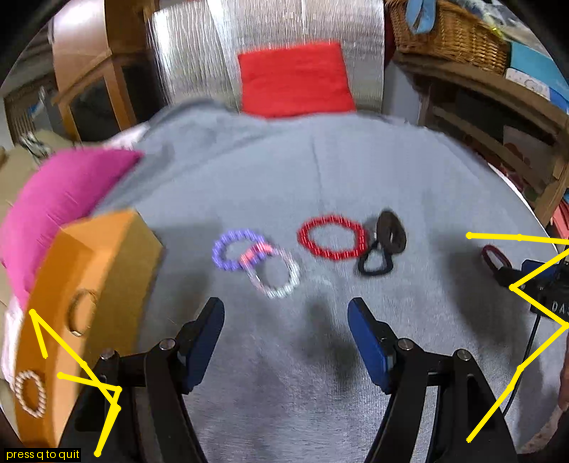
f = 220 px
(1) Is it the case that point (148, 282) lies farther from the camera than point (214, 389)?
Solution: Yes.
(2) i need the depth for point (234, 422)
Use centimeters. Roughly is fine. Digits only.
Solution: 11
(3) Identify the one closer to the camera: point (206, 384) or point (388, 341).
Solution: point (388, 341)
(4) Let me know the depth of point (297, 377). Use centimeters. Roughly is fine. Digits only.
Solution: 13
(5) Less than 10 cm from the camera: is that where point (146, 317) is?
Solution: No.
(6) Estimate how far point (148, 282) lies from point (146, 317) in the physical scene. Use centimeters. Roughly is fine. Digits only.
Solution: 4
